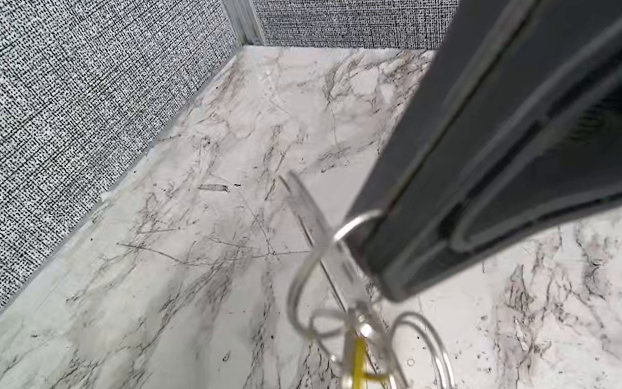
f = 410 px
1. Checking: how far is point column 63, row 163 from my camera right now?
It's roughly 53.8cm from the lens.
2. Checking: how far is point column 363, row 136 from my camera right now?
It's roughly 48.7cm from the lens.
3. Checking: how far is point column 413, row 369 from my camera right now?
It's roughly 30.5cm from the lens.
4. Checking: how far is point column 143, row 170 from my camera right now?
It's roughly 56.1cm from the lens.
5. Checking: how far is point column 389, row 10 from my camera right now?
It's roughly 63.2cm from the lens.
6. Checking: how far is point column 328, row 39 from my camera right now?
It's roughly 72.0cm from the lens.
